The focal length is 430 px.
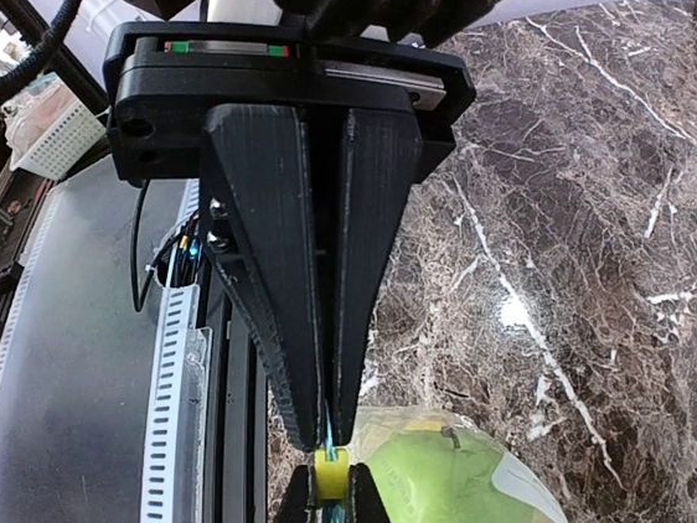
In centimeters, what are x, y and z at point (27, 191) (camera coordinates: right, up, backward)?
(-258.9, 58.1, -273.2)

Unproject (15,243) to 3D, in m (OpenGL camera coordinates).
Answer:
(-2.330, 0.136, -2.343)

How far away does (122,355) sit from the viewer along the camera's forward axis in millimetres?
393

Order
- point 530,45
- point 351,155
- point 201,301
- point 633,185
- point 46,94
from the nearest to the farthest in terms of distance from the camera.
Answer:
1. point 351,155
2. point 633,185
3. point 201,301
4. point 530,45
5. point 46,94

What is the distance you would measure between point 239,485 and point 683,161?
0.464 metres

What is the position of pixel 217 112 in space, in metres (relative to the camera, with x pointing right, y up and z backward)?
(-0.027, 0.031, -0.082)

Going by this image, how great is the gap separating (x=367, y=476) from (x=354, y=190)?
0.205ft

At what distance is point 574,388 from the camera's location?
9.70 inches

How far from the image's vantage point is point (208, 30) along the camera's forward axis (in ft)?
0.289

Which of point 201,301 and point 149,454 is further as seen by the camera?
point 201,301

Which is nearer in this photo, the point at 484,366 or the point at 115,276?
the point at 484,366

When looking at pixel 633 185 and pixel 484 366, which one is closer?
pixel 484 366

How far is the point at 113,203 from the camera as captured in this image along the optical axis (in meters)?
0.555

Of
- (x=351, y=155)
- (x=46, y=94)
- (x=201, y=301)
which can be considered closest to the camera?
(x=351, y=155)

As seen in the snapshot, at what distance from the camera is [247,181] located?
84mm

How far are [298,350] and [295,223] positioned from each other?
0.027 metres

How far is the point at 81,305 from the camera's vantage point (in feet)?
1.519

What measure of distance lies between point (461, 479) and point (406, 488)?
0.021 meters

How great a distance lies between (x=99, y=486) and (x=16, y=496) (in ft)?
0.551

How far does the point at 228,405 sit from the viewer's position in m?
0.325

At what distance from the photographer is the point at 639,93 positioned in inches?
13.73

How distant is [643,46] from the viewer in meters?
0.381

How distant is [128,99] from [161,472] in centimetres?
33.5
